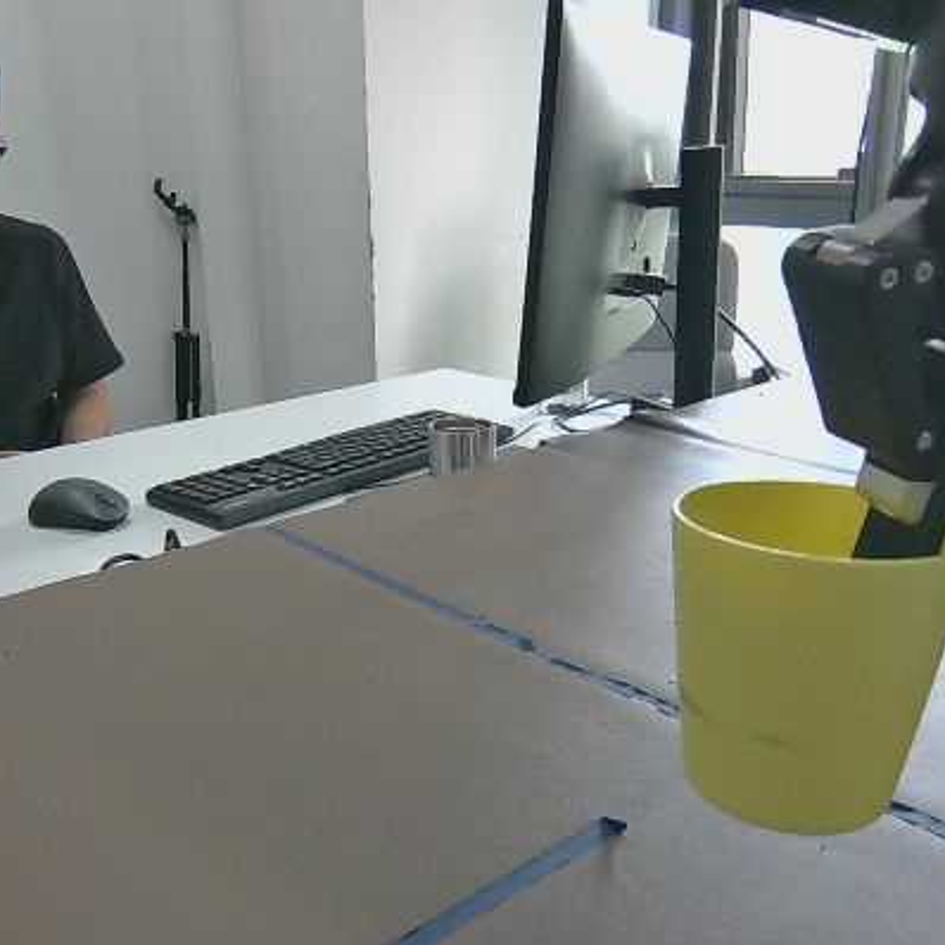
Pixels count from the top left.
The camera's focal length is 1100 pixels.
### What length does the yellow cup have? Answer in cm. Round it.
10 cm.

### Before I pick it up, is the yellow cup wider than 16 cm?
No.

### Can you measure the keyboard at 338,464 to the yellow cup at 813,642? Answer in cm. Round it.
93 cm.

